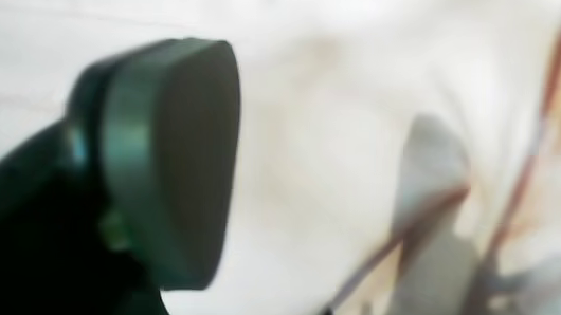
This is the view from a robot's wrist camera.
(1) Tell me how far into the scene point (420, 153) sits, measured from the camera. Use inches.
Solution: 9.0in.
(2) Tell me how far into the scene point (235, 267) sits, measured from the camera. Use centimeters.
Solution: 28.6cm.
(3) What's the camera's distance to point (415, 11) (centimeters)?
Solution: 22.3cm.
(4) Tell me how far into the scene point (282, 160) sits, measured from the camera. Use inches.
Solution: 10.4in.
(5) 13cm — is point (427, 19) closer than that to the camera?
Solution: No.
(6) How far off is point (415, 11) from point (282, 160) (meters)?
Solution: 0.089m.
